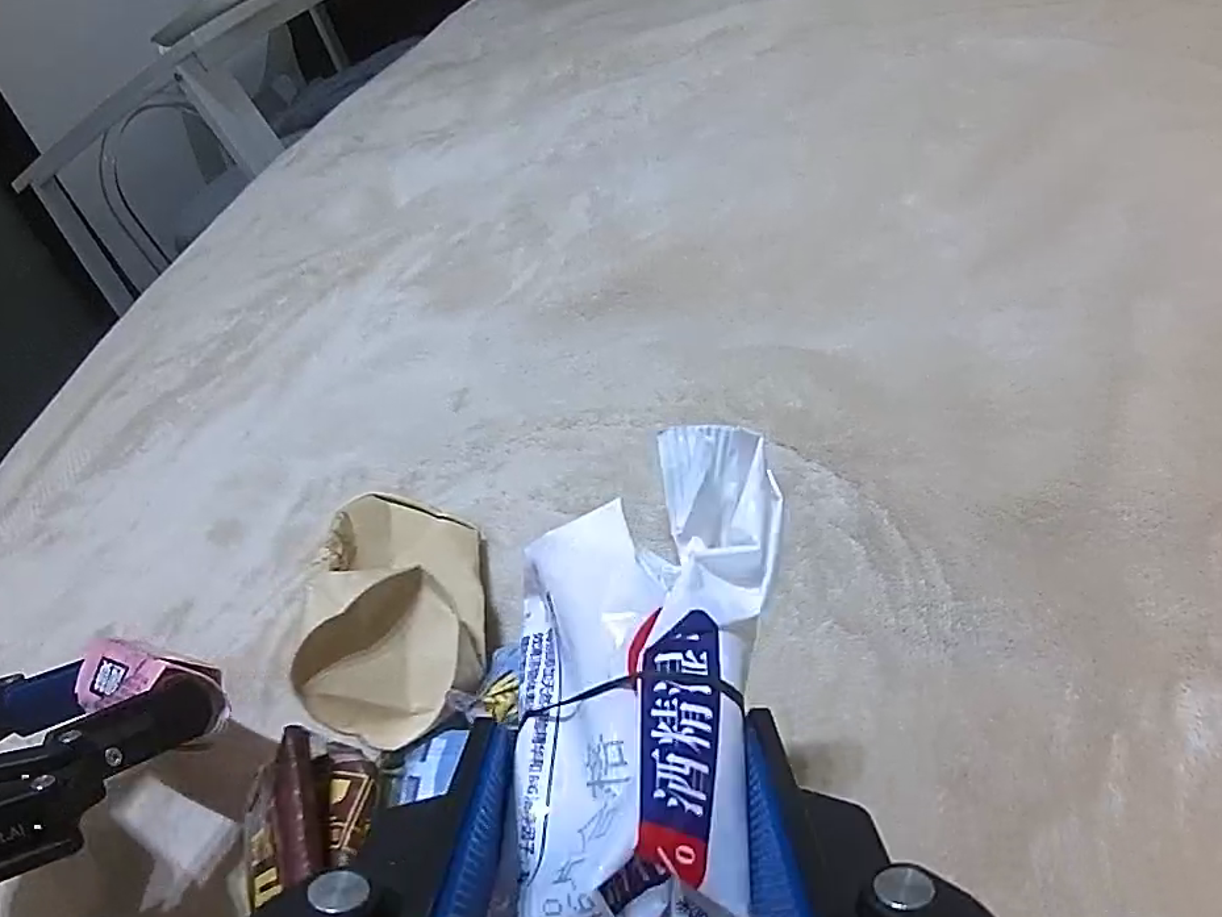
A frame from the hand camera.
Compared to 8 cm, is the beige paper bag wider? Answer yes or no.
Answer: no
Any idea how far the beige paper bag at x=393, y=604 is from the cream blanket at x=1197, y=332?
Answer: The distance is about 27.3 cm.
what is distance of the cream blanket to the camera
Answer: I'd say 21.4 cm.
